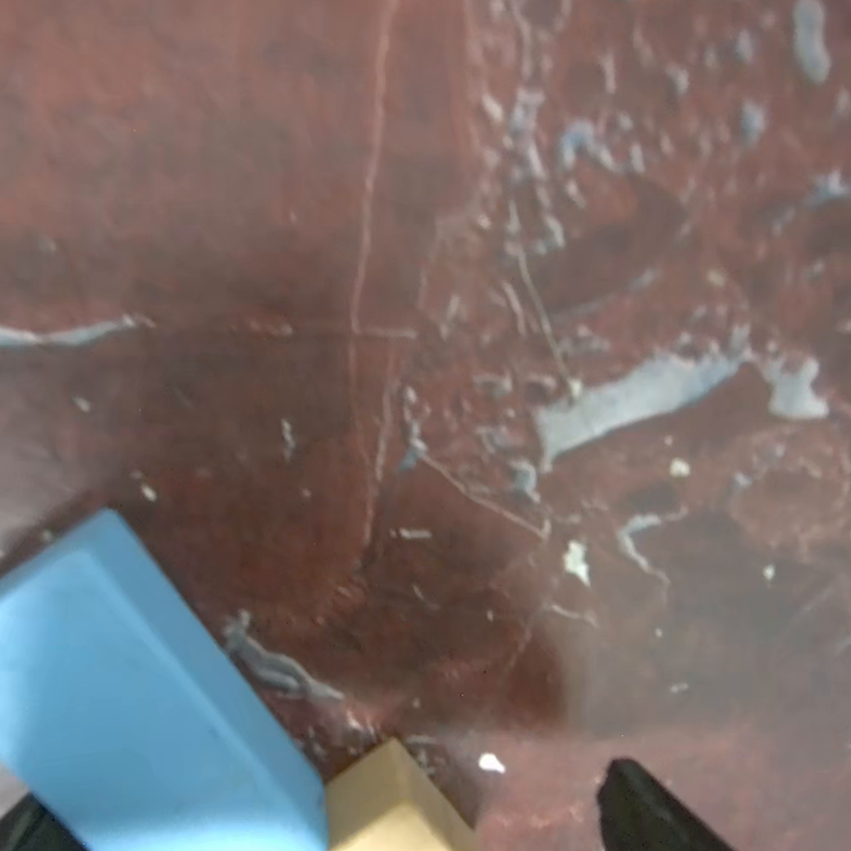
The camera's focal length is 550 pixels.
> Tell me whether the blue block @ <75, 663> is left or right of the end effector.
left
